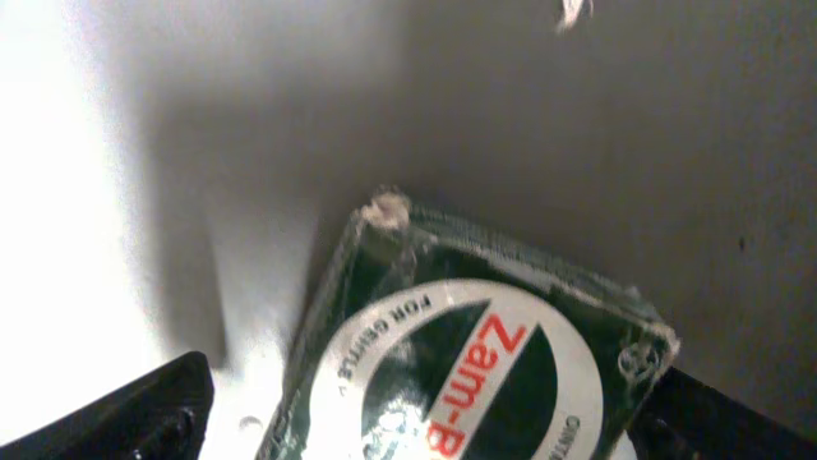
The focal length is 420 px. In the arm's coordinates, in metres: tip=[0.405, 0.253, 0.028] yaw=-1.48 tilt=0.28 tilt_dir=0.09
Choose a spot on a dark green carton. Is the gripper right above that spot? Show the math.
Dark green carton: pixel (480, 355)
Going straight down, the gripper lands at: (407, 377)
Gap right in the picture ~ 0.014 m
Gap up in the picture ~ 0.014 m
Picture right, in the arm's axes = (cos(yaw), sin(yaw)) = (cos(-1.48), sin(-1.48)) = (0.091, -0.996)
Picture up, in the arm's axes = (-sin(yaw), cos(yaw)) = (0.996, 0.091)
Move = gap right * picture right + gap up * picture up = 0.014 * (0.091, -0.996) + 0.014 * (0.996, 0.091) = (0.015, -0.013) m
Target = tip + move = (0.405, 0.253) + (0.015, -0.013) = (0.420, 0.240) m
Distance to move = sqrt(0.015**2 + (-0.013)**2) = 0.01985 m
Lined up (within 0.02 m)? 0.01985 < 0.02, so yes
